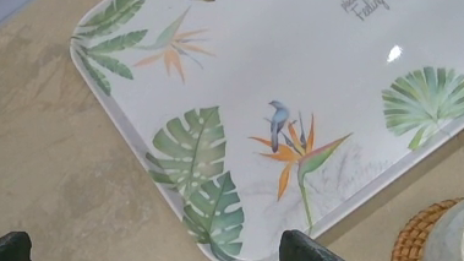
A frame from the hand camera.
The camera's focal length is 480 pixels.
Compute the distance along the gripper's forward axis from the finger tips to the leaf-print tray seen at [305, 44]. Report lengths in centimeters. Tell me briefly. Roughly 26.9 centimetres ahead of the tips.
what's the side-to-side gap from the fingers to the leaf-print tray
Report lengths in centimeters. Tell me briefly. It comes to 11.8 centimetres to the right.
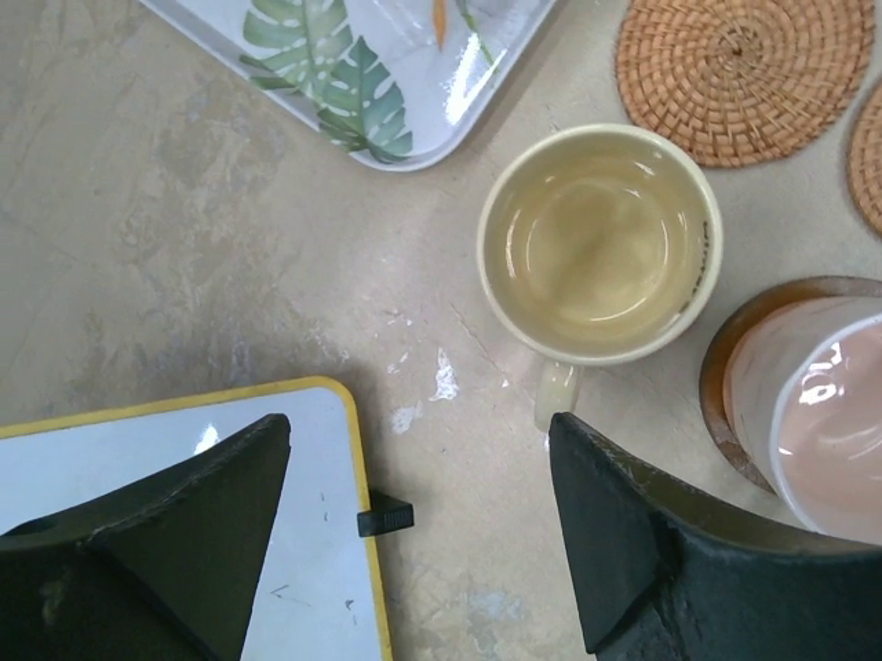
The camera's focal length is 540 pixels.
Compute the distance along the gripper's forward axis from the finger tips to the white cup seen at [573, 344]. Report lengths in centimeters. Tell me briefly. Roughly 5.2 centimetres ahead of the tips.
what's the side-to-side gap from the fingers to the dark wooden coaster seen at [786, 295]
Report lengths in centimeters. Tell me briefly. It comes to 16.5 centimetres to the right.
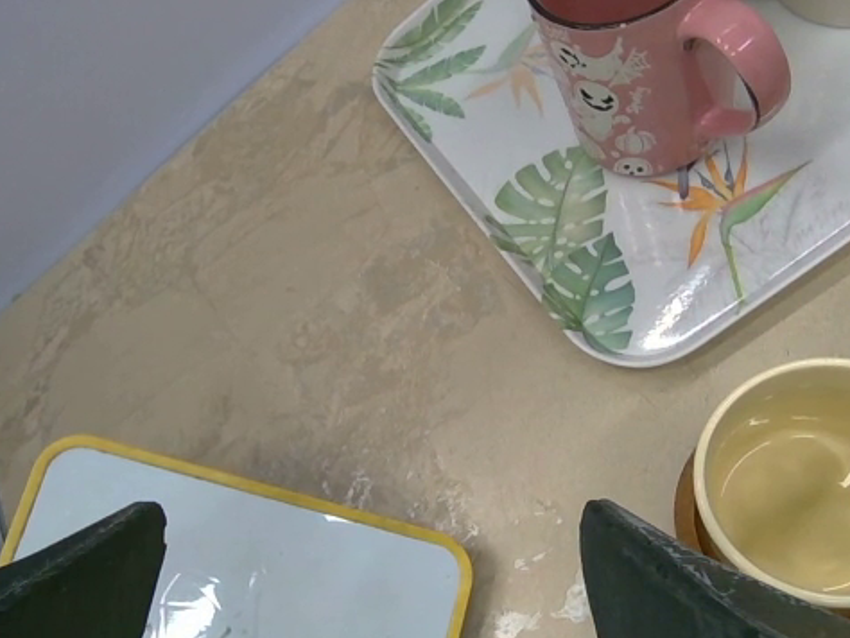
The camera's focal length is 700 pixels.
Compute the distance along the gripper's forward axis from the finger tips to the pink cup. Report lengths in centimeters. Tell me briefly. Roughly 21.7 centimetres ahead of the tips.
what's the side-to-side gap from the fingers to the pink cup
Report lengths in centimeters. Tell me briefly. It comes to 11.0 centimetres to the right.
